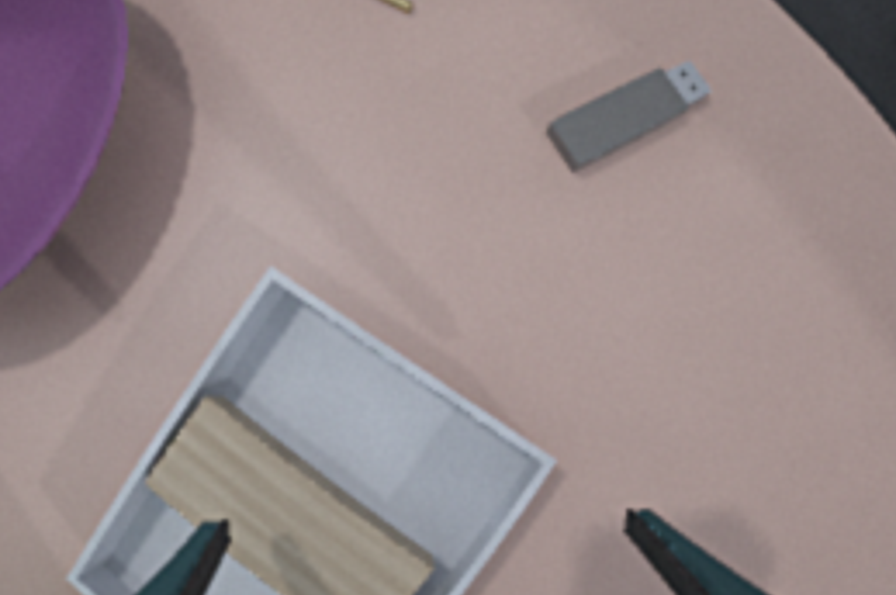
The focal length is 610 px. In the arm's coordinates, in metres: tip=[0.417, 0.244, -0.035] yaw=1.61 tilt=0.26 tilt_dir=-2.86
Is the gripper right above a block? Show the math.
Block: at (292, 524)
Spot straight below the gripper: (429, 503)
Offset right in the image ≈ -0.032 m
Offset up in the image ≈ -0.003 m
Image right, in the arm's axes = (cos(yaw), sin(yaw)) = (cos(1.61), sin(1.61)) = (-0.039, 0.999)
Image up, in the arm's axes = (-sin(yaw), cos(yaw)) = (-0.999, -0.039)
Move = offset right · image right + offset up · image up = -0.032 · (-0.039, 0.999) + (-0.003) · (-0.999, -0.039) = (0.004, -0.032) m
Goal = tip + move = (0.417, 0.244) + (0.004, -0.032) = (0.421, 0.212) m
Length of the move = √(0.004² + (-0.032)²) = 0.032 m
Lined up (within 0.02 m)? 0.032 ≥ 0.02, so no
